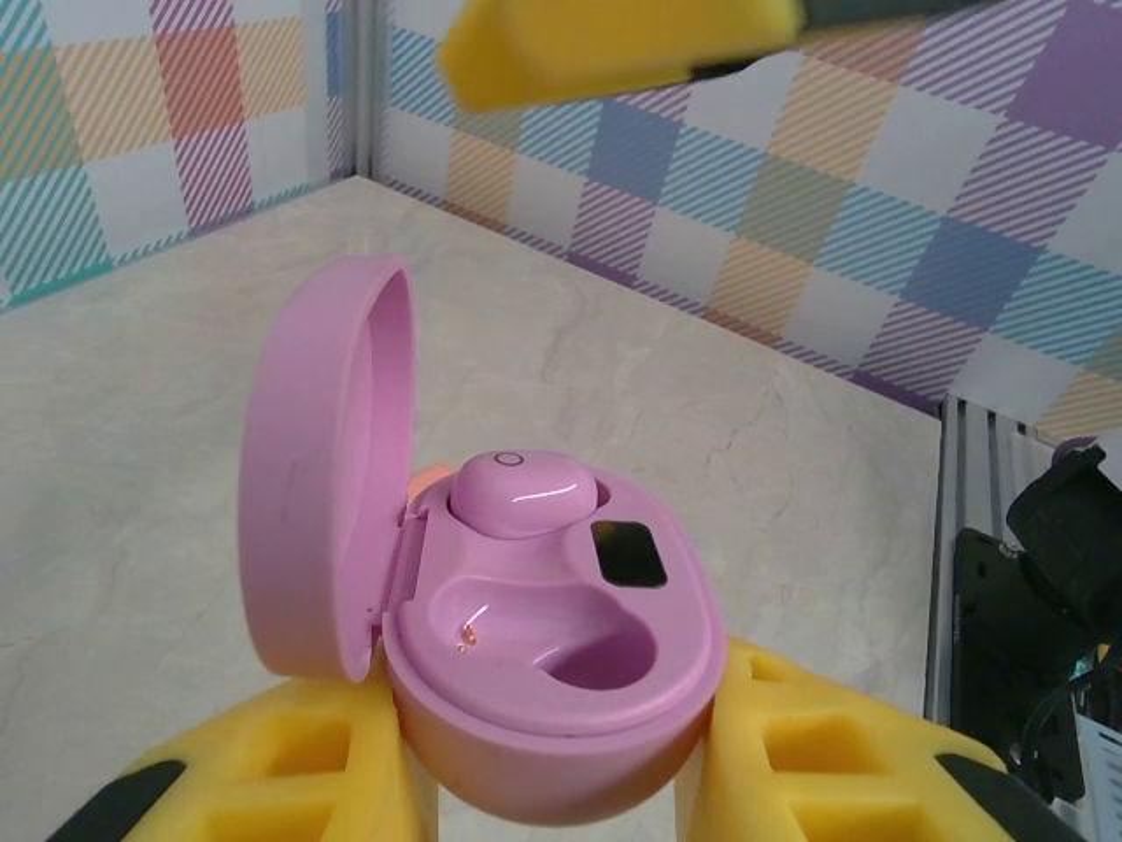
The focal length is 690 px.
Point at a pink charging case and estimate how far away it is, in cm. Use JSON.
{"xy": [535, 597], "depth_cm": 7.7}
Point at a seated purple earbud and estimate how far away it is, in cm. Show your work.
Position in the image: (509, 495)
Edge pixels: (451, 495), (598, 495)
Size in pixels = 598 - 451 = 147 px
Real size ≈ 1.9 cm
Distance from the camera = focal length * real size / size in pixels = 690 * 1.9 / 147 = 8.9 cm
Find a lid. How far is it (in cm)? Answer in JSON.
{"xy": [328, 425], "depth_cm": 6.0}
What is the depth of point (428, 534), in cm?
8.6
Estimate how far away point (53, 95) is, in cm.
52.8
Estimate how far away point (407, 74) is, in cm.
80.0
